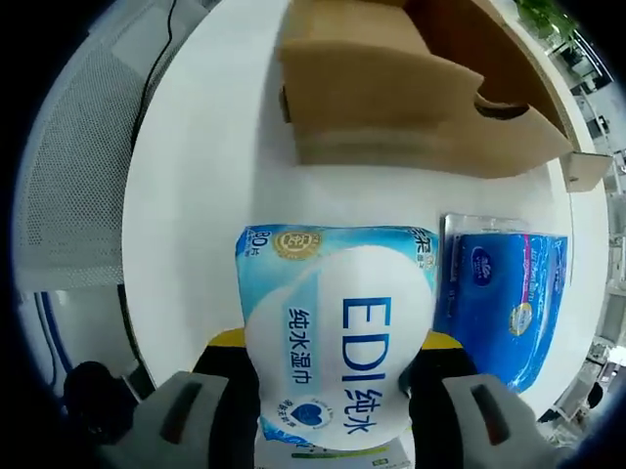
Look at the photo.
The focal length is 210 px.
Query: Using depth, how far is the spot at x=463, y=114 from the spot at x=245, y=137 (centimetres)? Answer in a sentence.
Result: In the real scene, the spot at x=463, y=114 and the spot at x=245, y=137 are separated by 13.2 cm, point to point.
Query: Distance between the spot at x=357, y=261 and the spot at x=312, y=216 please
Answer in centimetres. Answer in a sentence.
Result: Going straight from the spot at x=357, y=261 to the spot at x=312, y=216 covers 5.9 cm.
Query: Is the spot at x=312, y=216 farther from the camera than the spot at x=300, y=316, or is it the other way around? Answer in a sentence.
Result: Between the spot at x=312, y=216 and the spot at x=300, y=316, the greater distance from the camera belongs to the spot at x=312, y=216.
Query: Please give distance of the spot at x=261, y=347 from the spot at x=418, y=171. Answer in centimetres. Answer in a sentence.
Result: The actual distance between the spot at x=261, y=347 and the spot at x=418, y=171 is close to 13.5 cm.
